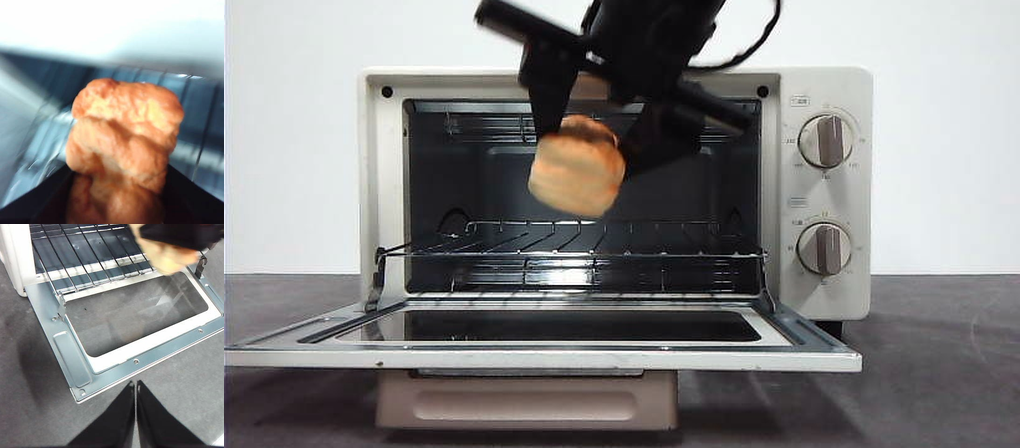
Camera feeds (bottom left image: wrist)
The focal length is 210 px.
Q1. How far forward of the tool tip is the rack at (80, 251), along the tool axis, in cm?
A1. Something like 26.0 cm.

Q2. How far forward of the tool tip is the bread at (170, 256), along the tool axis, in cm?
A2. Something like 14.3 cm.

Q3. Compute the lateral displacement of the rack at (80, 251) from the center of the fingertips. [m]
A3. About 0.090 m to the left.

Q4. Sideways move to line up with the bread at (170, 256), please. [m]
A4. Probably 0.039 m to the right.

